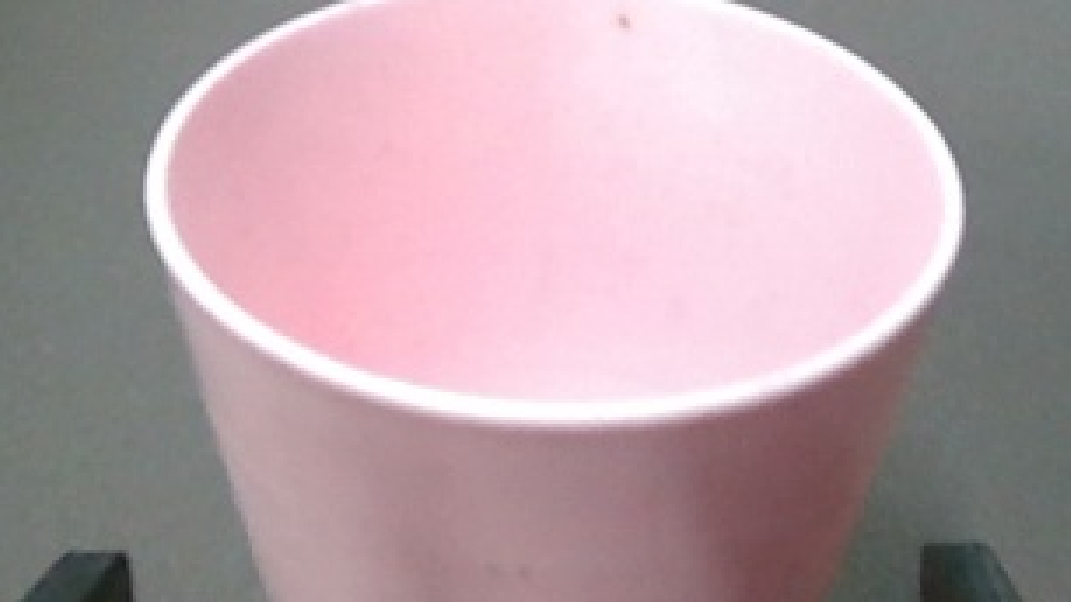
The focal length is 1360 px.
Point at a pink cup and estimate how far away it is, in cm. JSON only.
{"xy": [558, 271], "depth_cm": 17.8}
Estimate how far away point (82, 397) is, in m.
0.212
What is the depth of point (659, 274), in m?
0.175
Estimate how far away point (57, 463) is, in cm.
20.0
